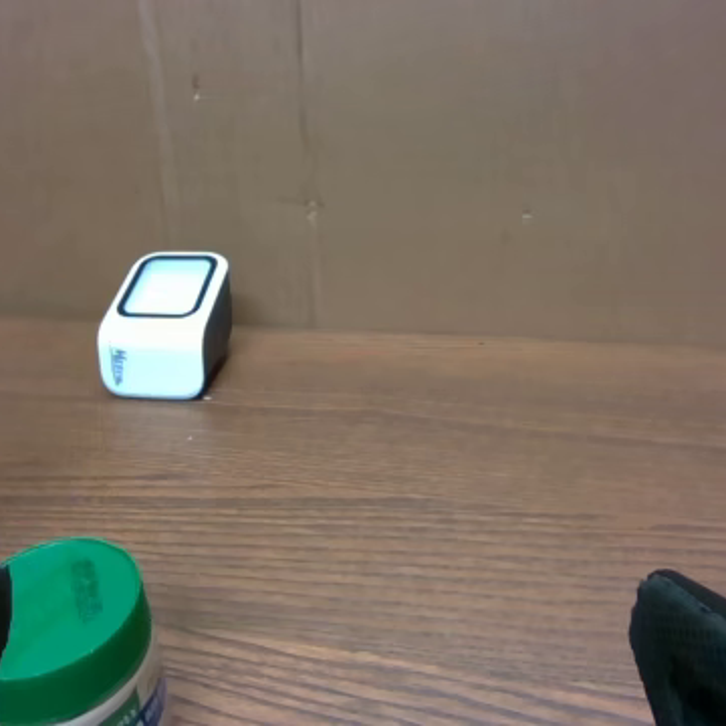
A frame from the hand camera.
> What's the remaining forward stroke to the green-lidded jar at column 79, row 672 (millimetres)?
About 78 millimetres along the axis.
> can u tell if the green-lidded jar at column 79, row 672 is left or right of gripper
Left, no doubt.
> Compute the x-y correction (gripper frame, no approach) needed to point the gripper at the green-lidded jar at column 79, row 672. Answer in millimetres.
The gripper should go 80 millimetres to the left and 110 millimetres down.
